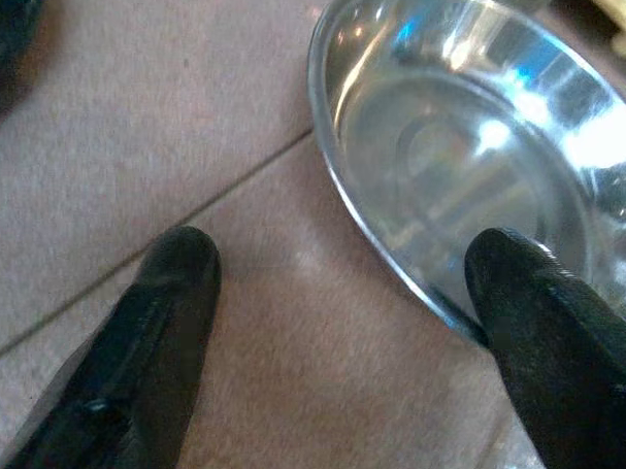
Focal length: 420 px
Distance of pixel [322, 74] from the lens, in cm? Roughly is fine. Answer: 12 centimetres.
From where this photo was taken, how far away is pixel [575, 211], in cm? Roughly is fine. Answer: 18 centimetres.
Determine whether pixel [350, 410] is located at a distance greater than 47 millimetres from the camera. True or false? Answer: True.
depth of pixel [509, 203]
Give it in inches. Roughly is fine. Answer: 7 inches.
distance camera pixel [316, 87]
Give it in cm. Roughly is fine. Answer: 12 centimetres.
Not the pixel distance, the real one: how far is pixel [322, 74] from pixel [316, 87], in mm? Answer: 6 millimetres.
